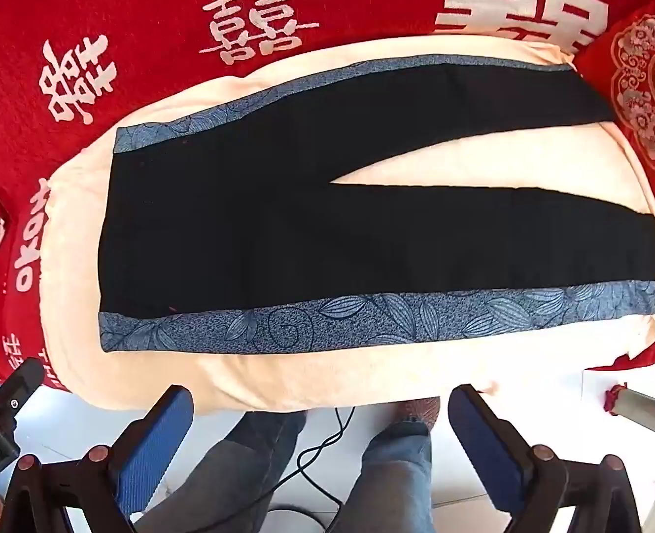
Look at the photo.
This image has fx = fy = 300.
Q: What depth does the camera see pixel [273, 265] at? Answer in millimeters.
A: Around 324 millimeters.
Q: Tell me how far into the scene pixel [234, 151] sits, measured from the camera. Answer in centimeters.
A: Somewhere near 37.9 centimeters.
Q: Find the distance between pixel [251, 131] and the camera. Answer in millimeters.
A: 384 millimeters from the camera.
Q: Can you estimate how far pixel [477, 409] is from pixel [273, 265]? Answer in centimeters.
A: Around 26.7 centimeters, point to point.
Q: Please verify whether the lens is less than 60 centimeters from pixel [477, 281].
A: Yep.
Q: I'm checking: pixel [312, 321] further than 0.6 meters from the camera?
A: Nope.
